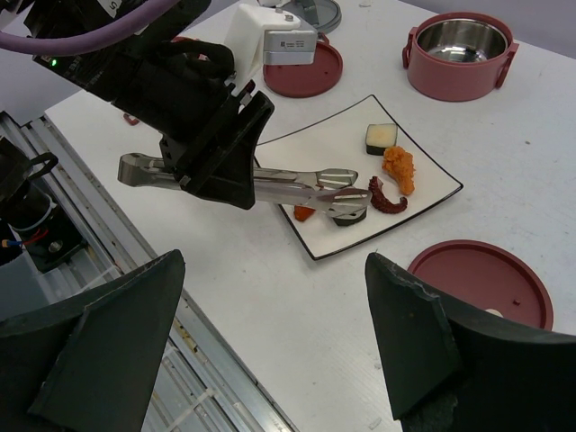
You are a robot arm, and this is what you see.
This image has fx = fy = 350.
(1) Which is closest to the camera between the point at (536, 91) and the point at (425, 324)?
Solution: point at (425, 324)
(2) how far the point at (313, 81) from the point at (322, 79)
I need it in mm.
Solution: 16
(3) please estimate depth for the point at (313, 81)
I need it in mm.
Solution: 622
